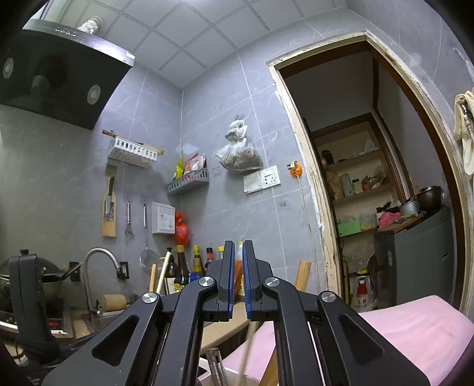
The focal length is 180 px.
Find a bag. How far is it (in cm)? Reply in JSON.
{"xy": [239, 156], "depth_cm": 77.9}
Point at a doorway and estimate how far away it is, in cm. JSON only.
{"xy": [295, 64], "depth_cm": 85.7}
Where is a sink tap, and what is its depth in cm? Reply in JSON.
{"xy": [92, 251], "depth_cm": 45.5}
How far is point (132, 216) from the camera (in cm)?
79.0
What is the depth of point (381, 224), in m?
1.232
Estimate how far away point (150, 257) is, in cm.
80.4
